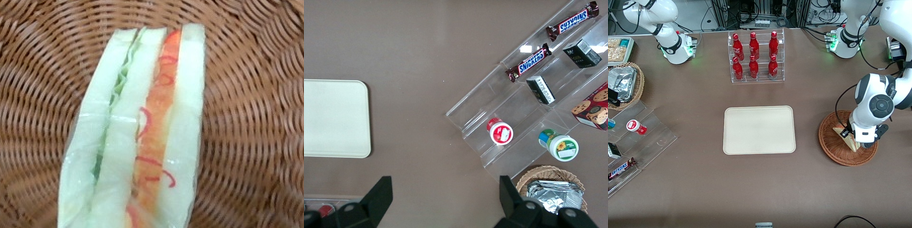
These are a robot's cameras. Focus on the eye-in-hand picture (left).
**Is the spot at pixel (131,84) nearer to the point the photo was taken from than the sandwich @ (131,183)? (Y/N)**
N

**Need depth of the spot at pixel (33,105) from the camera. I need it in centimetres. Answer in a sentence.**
Measured from the camera, the spot at pixel (33,105) is 28.9 cm away.

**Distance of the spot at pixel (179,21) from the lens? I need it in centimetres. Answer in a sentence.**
The spot at pixel (179,21) appears at a camera distance of 26.6 cm.

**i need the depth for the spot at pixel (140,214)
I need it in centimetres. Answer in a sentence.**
The camera depth at the spot at pixel (140,214) is 13.0 cm.

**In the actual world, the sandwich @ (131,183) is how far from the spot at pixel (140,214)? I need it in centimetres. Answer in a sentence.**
The segment joining the sandwich @ (131,183) and the spot at pixel (140,214) has a length of 1.3 cm.

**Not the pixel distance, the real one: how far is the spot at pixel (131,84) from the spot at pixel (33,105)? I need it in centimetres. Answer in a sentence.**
The direct distance between the spot at pixel (131,84) and the spot at pixel (33,105) works out to 13.5 cm.

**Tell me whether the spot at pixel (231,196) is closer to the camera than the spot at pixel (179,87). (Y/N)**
N

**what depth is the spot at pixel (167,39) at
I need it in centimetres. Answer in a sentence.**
From the lens, the spot at pixel (167,39) is about 20.4 cm away.

